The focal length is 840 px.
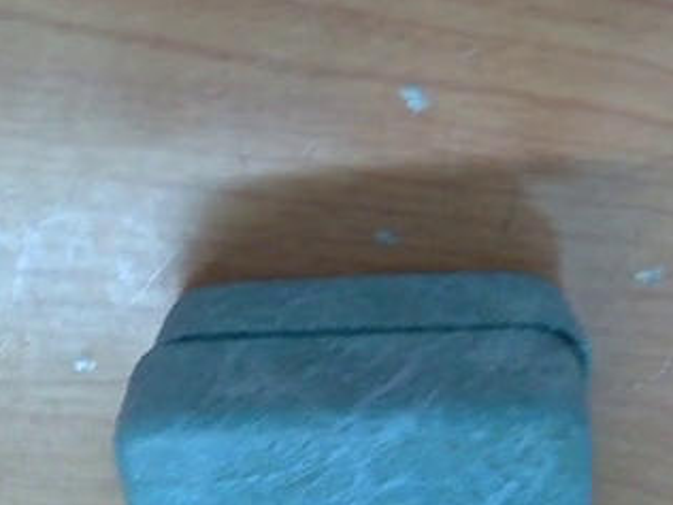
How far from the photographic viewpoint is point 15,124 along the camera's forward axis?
0.125 metres

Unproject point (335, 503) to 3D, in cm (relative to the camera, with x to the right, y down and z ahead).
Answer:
(0.0, 3.4, 11.4)

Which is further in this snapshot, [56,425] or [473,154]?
[56,425]

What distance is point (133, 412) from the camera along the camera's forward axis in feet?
0.370

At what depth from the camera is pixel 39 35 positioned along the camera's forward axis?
0.118 meters

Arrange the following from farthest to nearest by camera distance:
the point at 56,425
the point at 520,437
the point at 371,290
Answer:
the point at 56,425 → the point at 371,290 → the point at 520,437

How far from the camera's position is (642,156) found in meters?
0.125

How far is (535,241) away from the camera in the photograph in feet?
0.435

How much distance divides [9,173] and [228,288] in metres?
0.039

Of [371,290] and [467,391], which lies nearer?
[467,391]

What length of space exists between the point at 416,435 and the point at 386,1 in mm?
59

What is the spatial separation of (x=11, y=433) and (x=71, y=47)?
0.078 meters

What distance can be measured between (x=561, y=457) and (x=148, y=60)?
0.079m

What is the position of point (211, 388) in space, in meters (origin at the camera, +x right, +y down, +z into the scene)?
(-0.017, 0.019, 0.113)

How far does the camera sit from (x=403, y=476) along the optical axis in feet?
0.364

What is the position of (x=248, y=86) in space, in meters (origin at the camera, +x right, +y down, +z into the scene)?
(-0.013, -0.024, 0.121)

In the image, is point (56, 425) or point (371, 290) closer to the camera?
point (371, 290)

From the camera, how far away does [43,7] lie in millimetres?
117

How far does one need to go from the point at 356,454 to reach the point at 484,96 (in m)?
0.054

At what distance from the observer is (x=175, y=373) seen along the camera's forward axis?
116 mm

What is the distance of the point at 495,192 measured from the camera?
5.07 inches

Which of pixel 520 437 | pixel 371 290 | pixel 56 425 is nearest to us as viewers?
pixel 520 437

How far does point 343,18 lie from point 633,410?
8.5 centimetres
